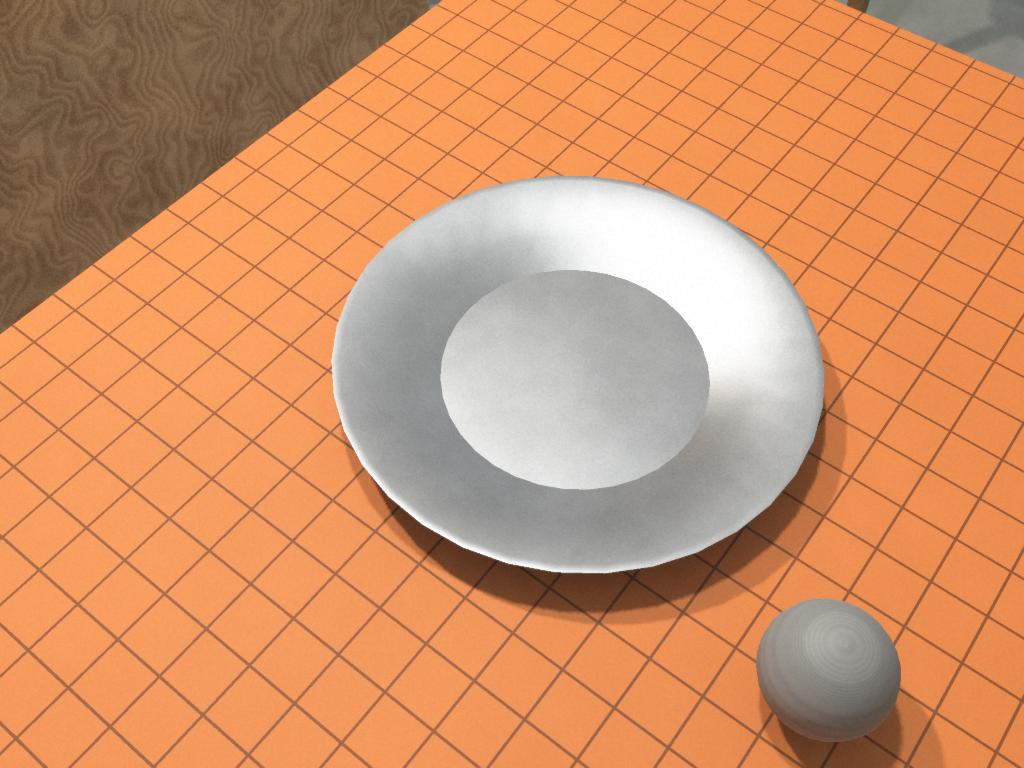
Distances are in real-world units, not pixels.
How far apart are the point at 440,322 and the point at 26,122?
0.920ft

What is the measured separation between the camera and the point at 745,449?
38.1cm

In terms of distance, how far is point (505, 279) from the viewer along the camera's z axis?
0.437 meters

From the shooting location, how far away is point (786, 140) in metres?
0.492

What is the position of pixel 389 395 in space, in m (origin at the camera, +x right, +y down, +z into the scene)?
(-0.046, 0.004, 0.394)

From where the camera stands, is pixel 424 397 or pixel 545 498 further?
pixel 424 397

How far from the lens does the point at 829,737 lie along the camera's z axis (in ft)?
1.026

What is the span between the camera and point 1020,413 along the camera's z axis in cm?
40.5

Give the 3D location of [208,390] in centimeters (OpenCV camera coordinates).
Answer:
(-11.8, 0.3, 41.1)

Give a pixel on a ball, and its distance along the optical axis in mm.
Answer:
(828,670), 305 mm

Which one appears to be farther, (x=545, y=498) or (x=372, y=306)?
(x=372, y=306)

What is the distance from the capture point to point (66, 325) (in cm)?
42.9

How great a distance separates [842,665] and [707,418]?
11.7 centimetres

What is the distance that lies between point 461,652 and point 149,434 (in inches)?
5.81

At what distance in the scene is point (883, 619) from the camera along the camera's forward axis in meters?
0.357

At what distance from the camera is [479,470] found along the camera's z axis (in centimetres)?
38.2

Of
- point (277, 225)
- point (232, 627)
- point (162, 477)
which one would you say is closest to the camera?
point (232, 627)

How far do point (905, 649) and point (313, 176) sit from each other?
0.314 meters
